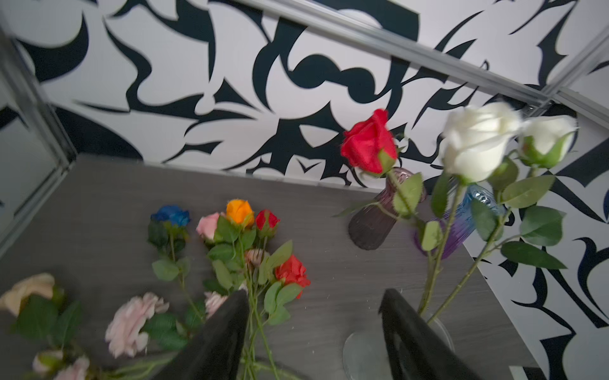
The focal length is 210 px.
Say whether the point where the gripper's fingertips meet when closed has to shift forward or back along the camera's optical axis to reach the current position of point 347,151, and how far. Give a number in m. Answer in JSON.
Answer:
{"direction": "forward", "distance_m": 0.128}

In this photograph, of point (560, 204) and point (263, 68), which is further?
point (560, 204)

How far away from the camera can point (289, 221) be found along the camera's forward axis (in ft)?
1.88

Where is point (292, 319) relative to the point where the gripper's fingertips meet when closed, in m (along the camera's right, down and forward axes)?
(-0.038, 0.208, 0.332)

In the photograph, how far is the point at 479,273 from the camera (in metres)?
0.67

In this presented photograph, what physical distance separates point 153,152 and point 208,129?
0.16m

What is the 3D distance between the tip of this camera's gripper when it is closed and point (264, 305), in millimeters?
349

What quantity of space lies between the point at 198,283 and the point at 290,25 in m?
0.51

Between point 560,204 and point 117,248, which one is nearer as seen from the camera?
point 117,248

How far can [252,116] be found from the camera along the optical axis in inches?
21.24

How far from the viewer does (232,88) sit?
48.6 centimetres

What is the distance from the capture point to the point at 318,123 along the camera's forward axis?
23.06 inches

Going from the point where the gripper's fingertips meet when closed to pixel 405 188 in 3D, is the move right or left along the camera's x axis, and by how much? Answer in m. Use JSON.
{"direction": "right", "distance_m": 0.103}

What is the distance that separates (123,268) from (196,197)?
0.19 meters

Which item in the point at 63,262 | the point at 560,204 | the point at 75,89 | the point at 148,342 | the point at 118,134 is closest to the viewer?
the point at 148,342

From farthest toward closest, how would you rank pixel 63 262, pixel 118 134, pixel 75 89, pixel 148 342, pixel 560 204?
pixel 560 204
pixel 118 134
pixel 75 89
pixel 63 262
pixel 148 342

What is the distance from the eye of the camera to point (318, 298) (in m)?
0.47

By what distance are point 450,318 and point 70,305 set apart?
75.5 centimetres

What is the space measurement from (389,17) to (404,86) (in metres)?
0.17

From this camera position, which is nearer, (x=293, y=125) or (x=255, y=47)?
(x=255, y=47)

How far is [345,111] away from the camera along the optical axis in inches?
22.55

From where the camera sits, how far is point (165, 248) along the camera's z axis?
40.5 centimetres

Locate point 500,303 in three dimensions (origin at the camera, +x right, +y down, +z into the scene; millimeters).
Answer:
(548, 333, 619)

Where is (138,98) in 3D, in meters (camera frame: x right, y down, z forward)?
(-0.385, -0.171, 0.467)

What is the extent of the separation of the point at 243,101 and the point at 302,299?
0.45m

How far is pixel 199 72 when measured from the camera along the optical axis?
453 mm

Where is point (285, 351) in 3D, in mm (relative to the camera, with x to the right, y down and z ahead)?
(-49, 291, 388)
